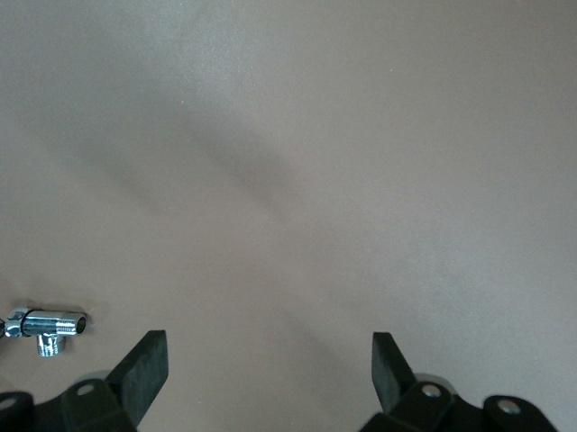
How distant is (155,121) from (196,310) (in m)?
0.162

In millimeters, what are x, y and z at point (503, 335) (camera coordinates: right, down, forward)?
(182, 99, 298)

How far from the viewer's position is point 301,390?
1.031 ft

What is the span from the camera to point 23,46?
27.1 cm

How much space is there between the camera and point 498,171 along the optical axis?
274mm

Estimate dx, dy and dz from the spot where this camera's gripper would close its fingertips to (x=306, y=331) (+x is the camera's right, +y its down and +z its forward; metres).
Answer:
(0.024, 0.035, 0.139)

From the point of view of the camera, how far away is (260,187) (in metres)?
0.283

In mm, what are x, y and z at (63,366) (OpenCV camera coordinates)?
(-210, 136, 320)

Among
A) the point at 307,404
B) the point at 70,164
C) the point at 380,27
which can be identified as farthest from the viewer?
the point at 307,404

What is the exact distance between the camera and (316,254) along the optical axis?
291mm

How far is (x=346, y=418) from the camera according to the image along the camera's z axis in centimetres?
31.8

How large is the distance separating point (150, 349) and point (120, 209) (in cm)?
18.8

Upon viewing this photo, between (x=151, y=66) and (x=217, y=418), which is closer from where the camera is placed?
(x=151, y=66)

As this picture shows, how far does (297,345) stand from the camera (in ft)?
1.005

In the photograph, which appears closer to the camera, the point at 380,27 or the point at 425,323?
the point at 380,27

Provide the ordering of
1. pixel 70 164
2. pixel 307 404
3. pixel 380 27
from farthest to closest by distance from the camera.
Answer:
pixel 307 404
pixel 70 164
pixel 380 27

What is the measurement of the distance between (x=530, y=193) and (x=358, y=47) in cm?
17.8

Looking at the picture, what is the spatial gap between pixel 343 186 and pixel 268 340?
14.9 centimetres

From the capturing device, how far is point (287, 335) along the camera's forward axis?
1.001 feet

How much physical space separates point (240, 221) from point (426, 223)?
152 millimetres

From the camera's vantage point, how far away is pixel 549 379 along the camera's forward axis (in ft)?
0.995

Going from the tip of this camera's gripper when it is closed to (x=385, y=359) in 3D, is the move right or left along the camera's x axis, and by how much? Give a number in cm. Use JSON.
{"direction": "right", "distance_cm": 4.5}

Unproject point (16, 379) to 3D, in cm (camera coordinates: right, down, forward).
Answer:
(-25.6, 14.9, 32.4)

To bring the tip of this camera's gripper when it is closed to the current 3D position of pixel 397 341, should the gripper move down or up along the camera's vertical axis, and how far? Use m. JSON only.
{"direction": "down", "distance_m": 0.044}

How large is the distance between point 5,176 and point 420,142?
13.41 inches

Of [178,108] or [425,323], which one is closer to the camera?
[178,108]

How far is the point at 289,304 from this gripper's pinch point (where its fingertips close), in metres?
0.136
